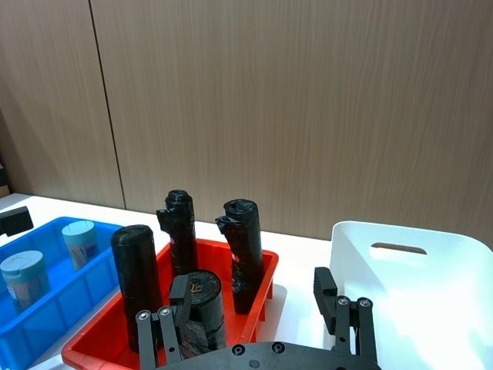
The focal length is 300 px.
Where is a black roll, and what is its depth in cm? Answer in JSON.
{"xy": [132, 242], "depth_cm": 32.3}
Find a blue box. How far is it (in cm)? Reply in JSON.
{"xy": [28, 331], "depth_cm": 34.8}
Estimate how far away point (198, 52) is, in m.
0.567
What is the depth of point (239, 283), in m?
0.419
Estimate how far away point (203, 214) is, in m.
0.693
